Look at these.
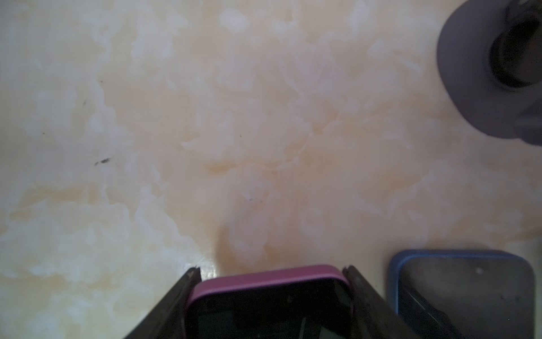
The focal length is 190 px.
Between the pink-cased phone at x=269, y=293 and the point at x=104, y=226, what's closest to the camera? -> Between the pink-cased phone at x=269, y=293 and the point at x=104, y=226, the one that comes first in depth is the pink-cased phone at x=269, y=293.
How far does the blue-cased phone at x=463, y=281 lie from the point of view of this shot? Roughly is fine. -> From the viewpoint of this photo, the blue-cased phone at x=463, y=281 is 4 inches away.
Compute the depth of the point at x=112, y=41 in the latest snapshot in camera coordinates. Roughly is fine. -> In camera coordinates, the point at x=112, y=41 in the latest snapshot has a depth of 5 inches.
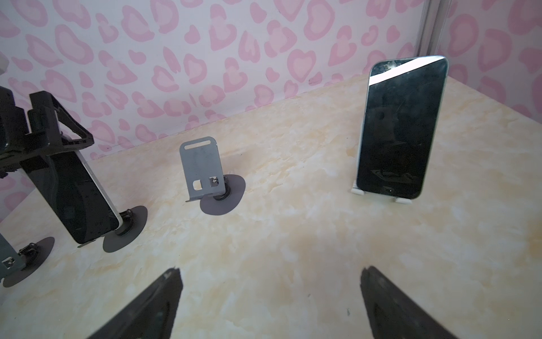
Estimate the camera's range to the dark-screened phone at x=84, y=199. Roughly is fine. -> In this image, the depth of the dark-screened phone at x=84, y=199 is roughly 11 inches.
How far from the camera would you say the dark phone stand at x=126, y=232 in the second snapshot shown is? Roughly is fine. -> The photo places the dark phone stand at x=126, y=232 in the second snapshot shown at a depth of 13 inches.
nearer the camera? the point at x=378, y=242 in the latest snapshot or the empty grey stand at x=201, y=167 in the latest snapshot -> Between the point at x=378, y=242 in the latest snapshot and the empty grey stand at x=201, y=167 in the latest snapshot, the one that comes first in depth is the point at x=378, y=242 in the latest snapshot.
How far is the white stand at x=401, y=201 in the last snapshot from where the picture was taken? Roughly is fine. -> The range from the camera to the white stand at x=401, y=201 in the last snapshot is 9 inches.
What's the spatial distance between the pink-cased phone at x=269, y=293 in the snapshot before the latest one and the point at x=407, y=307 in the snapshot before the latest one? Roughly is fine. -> A straight line from the pink-cased phone at x=269, y=293 in the snapshot before the latest one to the point at x=407, y=307 in the snapshot before the latest one would be 3 inches long.
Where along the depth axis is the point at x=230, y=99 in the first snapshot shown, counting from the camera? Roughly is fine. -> The photo places the point at x=230, y=99 in the first snapshot shown at a depth of 5 inches.
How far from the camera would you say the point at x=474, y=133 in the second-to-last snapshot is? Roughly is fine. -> The distance from the camera to the point at x=474, y=133 in the second-to-last snapshot is 4 inches.
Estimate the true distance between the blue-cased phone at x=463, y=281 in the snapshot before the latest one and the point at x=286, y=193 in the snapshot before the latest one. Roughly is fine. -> The vector from the blue-cased phone at x=463, y=281 in the snapshot before the latest one to the point at x=286, y=193 in the snapshot before the latest one has a length of 4 inches.
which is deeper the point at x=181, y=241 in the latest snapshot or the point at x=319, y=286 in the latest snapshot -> Comparing the point at x=319, y=286 in the latest snapshot and the point at x=181, y=241 in the latest snapshot, the more distant object is the point at x=181, y=241 in the latest snapshot.
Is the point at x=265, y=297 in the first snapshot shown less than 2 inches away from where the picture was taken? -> no
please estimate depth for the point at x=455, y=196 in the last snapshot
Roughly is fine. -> The depth of the point at x=455, y=196 in the last snapshot is 9 inches.
